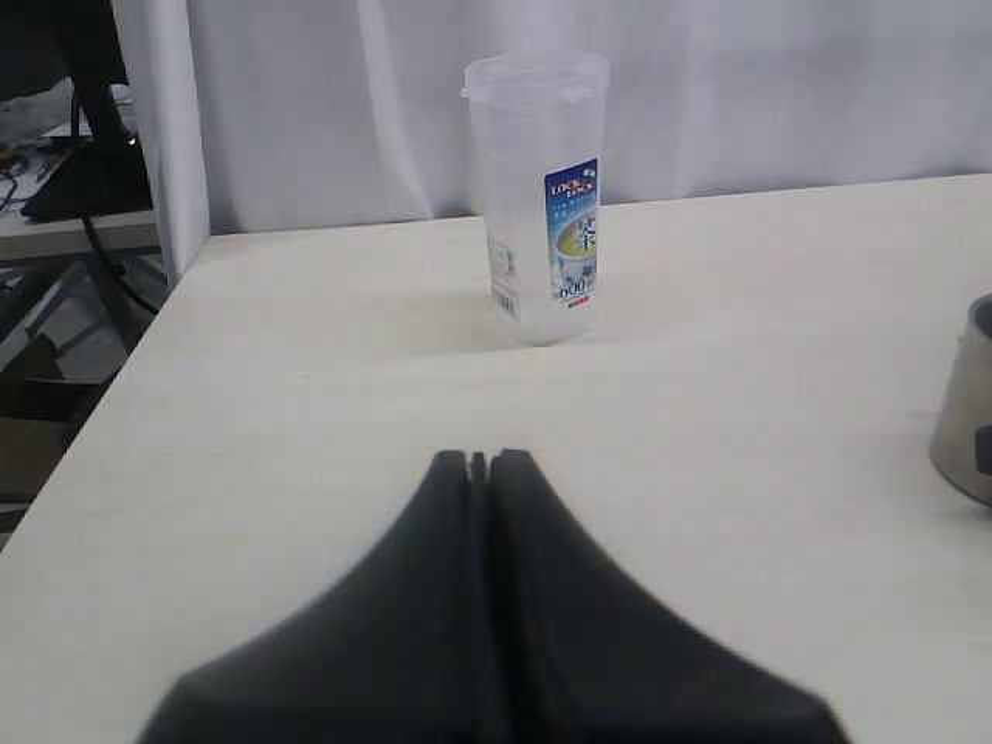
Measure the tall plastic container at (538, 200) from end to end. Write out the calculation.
Real span ≈ 17.9 cm
Edge pixels: (535, 55), (535, 344)
Apparent span = 344 − 55 = 289 px
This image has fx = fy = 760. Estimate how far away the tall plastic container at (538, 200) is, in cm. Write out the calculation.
Distance from the camera = focal length × real span / apparent span = 760 × 17.9 / 289 = 47.1 cm
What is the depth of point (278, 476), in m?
0.409
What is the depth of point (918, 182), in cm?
67.3
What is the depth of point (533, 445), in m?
0.415
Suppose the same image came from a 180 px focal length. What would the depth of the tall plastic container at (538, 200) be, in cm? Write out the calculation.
Distance from the camera = focal length × real span / apparent span = 180 × 17.9 / 289 = 11.1 cm
